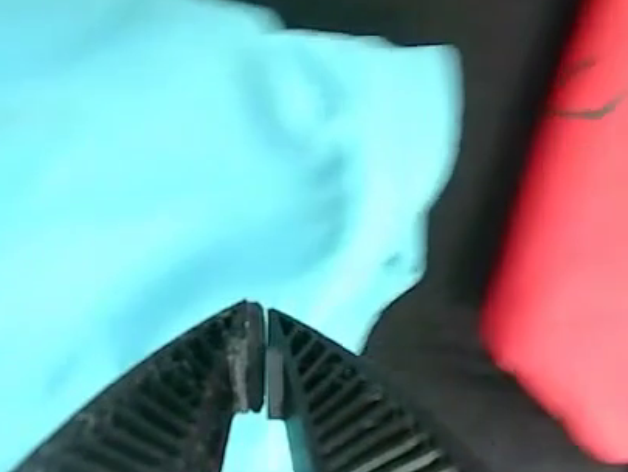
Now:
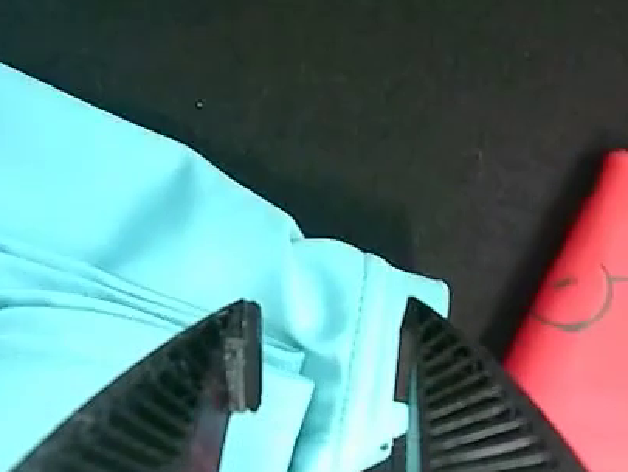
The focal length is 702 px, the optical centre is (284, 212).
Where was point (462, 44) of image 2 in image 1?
out of view
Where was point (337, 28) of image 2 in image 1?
out of view
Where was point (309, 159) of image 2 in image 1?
out of view
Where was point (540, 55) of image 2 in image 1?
out of view
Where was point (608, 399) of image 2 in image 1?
out of view
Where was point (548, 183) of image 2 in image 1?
out of view
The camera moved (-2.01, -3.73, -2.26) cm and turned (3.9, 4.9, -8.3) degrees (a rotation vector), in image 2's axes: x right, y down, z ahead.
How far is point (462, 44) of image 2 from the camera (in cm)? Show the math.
In image 1: out of view, so can't triangulate
Depth by eye ~ 22.0 cm
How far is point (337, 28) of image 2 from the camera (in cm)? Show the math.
In image 1: out of view, so can't triangulate
Depth by eye ~ 21.6 cm
